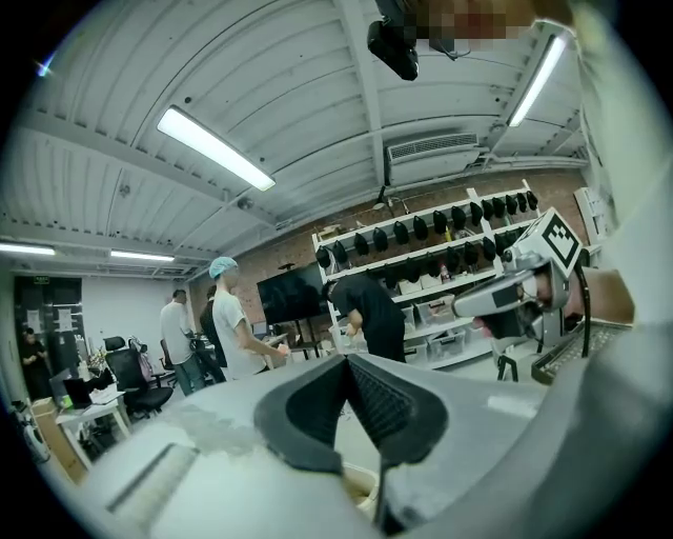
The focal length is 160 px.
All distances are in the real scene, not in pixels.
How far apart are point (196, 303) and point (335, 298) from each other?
4.697 m

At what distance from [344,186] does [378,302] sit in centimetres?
200.4

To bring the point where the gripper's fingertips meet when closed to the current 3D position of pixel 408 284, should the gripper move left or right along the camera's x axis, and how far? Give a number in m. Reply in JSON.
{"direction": "right", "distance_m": 0.710}

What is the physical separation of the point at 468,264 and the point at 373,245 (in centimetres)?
118.4

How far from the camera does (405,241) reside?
1.544 meters

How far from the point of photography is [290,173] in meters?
1.795

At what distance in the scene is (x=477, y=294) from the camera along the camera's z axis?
0.466 ft

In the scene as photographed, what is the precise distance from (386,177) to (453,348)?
2.404 m

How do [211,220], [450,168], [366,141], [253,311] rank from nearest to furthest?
1. [366,141]
2. [450,168]
3. [211,220]
4. [253,311]

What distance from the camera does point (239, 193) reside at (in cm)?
183.6

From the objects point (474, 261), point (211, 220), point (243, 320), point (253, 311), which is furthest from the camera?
point (253, 311)

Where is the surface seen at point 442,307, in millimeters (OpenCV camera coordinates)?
(1035, 364, 1422)

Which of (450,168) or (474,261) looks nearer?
(474,261)

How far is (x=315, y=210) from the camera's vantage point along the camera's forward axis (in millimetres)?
2411

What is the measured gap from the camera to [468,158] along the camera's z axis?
4.998 ft

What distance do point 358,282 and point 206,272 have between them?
4.199 metres

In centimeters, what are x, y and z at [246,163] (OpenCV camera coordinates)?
(-79.4, -92.6, 109.0)

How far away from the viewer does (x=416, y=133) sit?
143.2 cm

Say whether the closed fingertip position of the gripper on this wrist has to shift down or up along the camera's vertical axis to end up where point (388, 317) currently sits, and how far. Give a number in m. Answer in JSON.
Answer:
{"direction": "down", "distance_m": 0.279}

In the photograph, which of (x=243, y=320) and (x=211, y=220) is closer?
(x=243, y=320)

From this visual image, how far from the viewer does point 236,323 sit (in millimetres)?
831

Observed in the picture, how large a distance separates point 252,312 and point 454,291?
10.965ft

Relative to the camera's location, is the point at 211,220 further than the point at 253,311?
No

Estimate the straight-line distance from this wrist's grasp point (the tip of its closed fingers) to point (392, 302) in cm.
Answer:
116.8

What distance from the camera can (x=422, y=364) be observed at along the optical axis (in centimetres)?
139.1

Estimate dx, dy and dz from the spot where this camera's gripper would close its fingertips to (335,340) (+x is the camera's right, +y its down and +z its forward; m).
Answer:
(-0.043, 0.627, 1.386)

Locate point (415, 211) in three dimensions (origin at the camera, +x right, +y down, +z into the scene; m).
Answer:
(1.102, -0.878, 2.082)
